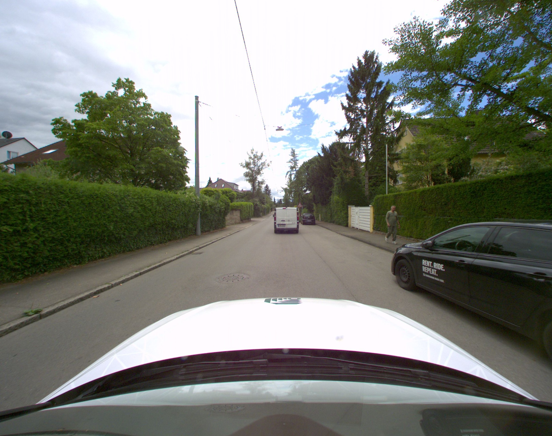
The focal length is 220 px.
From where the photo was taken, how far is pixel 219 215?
759 inches

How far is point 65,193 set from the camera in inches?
224

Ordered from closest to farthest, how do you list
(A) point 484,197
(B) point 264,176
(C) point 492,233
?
(C) point 492,233
(A) point 484,197
(B) point 264,176

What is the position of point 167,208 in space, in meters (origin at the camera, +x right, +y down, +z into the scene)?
(-5.12, -0.43, 10.58)

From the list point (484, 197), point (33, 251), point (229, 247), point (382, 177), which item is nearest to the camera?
point (33, 251)

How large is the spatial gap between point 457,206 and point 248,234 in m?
11.8

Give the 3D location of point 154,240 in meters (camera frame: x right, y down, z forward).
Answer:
(-5.46, 1.01, 10.16)

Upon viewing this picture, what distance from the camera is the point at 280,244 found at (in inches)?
415

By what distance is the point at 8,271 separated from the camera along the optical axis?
188 inches

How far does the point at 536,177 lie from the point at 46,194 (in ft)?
38.2

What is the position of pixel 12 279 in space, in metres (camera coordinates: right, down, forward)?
(-5.68, 1.31, 4.93)

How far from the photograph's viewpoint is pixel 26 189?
482 cm

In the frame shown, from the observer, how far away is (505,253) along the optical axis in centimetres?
257

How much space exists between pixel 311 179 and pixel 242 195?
29.6 m

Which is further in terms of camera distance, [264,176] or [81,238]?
[264,176]

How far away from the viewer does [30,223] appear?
4943 millimetres

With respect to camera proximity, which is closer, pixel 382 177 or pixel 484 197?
pixel 484 197

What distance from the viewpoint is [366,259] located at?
7.11 meters

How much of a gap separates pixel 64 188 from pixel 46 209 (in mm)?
687

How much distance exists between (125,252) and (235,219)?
22.0 metres

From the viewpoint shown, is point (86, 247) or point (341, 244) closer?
point (86, 247)

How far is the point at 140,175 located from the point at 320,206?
80.6ft

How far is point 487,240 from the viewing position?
2835 mm
